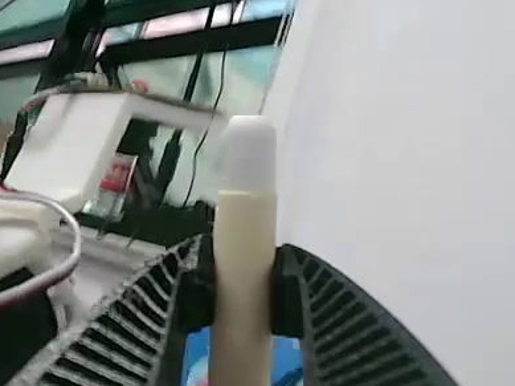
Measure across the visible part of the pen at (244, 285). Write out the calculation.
Actual span ≈ 1.1 cm
Endpoints: (216, 285), (269, 286)
Apparent span = √((269 − 216)² + (286 − 285)²) = 53 px
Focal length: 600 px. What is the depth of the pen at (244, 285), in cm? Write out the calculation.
Depth = focal length × actual span / apparent span = 600 × 1.1 / 53 = 12.5 cm
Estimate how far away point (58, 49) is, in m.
1.53
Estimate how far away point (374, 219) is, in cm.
59.7
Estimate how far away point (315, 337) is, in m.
0.10
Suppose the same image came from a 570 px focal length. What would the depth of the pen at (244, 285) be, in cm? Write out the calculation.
Depth = focal length × actual span / apparent span = 570 × 1.1 / 53 = 11.8 cm
